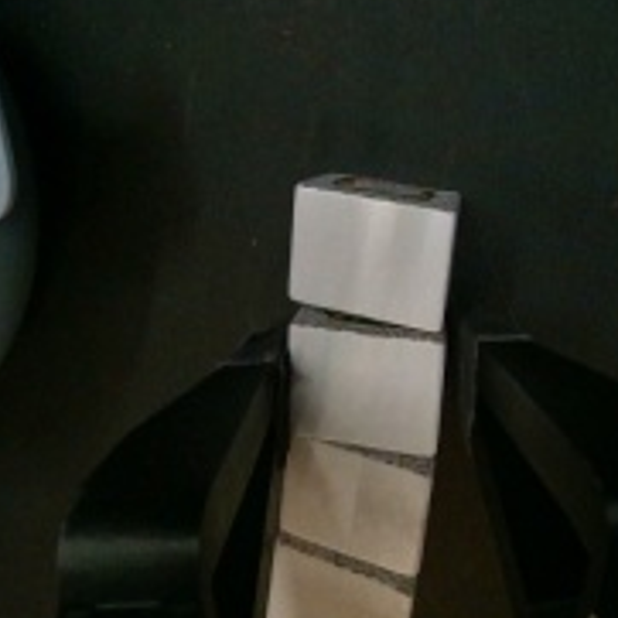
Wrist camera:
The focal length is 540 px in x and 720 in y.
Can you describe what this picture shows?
A line of four pale, box-shaped blocks sits between two black gripper fingers against a dark background.

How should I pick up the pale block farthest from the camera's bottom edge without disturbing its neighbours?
Grip its sides gently and move it slowly

Which of pixel (380, 298) and pixel (151, 114) is the camera farther from?
Pixel (151, 114).

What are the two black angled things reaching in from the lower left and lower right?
Gripper fingers

How far from the camera would you say pixel (83, 411) is? Round it.
20 centimetres.

Depth of pixel (442, 288) from the viewer? Round it.
12 centimetres.

distance from camera to the spot near (367, 401)? Round it.
12 centimetres.

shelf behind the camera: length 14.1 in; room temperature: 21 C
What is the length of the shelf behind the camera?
14.1 in

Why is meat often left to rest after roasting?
So it keeps more of its juices

